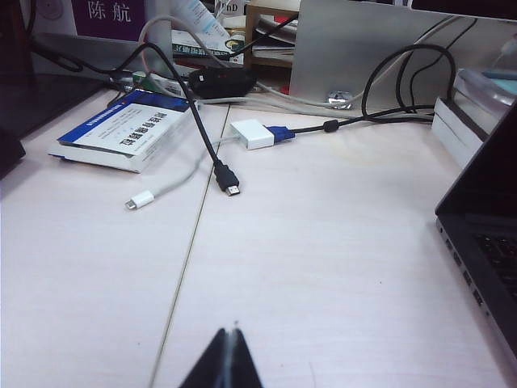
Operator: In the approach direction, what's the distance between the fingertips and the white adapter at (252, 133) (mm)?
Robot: 398
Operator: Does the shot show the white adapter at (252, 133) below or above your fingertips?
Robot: above
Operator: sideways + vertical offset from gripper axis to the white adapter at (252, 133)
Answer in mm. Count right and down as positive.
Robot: (-12, 84)
